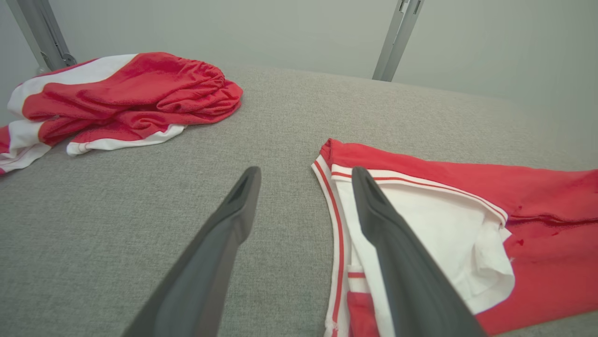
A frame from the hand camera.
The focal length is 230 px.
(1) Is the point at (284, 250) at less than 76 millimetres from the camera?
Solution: No
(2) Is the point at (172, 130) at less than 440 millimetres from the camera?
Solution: Yes
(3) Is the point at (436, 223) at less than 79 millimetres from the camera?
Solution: No
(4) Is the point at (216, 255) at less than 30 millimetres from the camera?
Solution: No
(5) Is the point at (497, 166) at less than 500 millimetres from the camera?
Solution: Yes
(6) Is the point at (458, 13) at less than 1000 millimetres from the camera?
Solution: Yes
